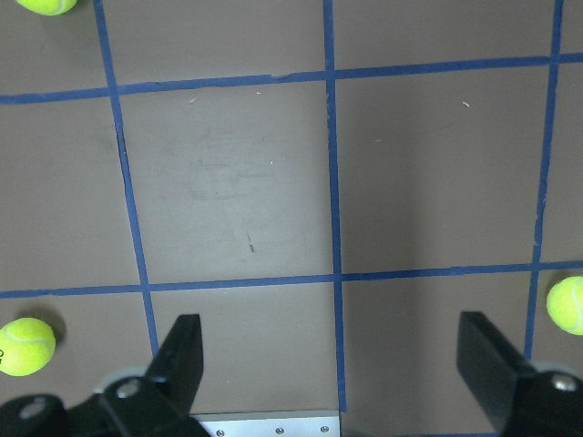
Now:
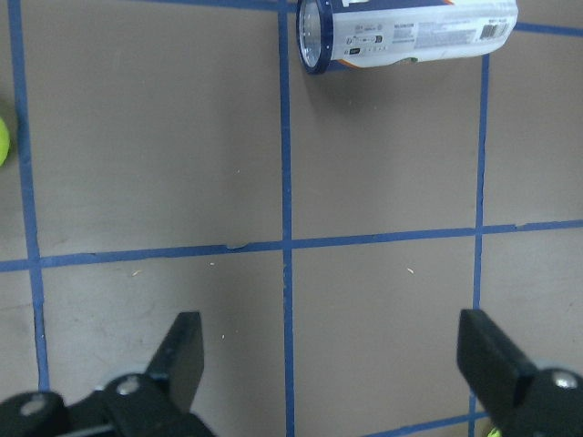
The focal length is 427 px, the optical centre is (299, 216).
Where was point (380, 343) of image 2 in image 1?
[429, 182]
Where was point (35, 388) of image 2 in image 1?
[123, 197]
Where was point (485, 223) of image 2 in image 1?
[562, 50]
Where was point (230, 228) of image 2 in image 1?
[274, 58]
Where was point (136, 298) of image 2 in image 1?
[194, 123]
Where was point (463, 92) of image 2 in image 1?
out of view
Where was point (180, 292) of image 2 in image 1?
[232, 120]
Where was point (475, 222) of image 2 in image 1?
[551, 49]
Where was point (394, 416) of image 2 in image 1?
[443, 257]
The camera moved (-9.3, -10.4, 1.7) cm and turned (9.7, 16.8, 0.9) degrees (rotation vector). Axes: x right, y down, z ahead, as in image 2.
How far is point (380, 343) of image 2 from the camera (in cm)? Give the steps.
In image 1: (429, 182)
Lens distortion: small
Corrected for the turn = (429, 182) rotated by (-9.7, -16.8, -0.9) degrees = (300, 254)
Parallax in y = 254 - 343 = -89 px
Pixels from centre = 254 - 216 = 38 px
Depth = (focal length * move down - pixels from centre * move ahead) / parallax = (427 * (-10.4) - 38 * 1.7) / (-89) = (-4440.8 - 64.6) / (-89) = -4505.4 / (-89) = 50.6 cm
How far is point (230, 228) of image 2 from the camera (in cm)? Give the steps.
In image 1: (274, 58)
Lens distortion: small
Corrected for the turn = (274, 58) rotated by (-9.7, -16.8, -0.9) degrees = (144, 131)
Parallax in y = 131 - 228 = -97 px
Pixels from centre = 131 - 216 = -85 px
Depth = (focal length * move down - pixels from centre * move ahead) / parallax = (427 * (-10.4) - (-85) * 1.7) / (-97) = (-4440.8 - (-144.5)) / (-97) = -4296.3 / (-97) = 44.3 cm
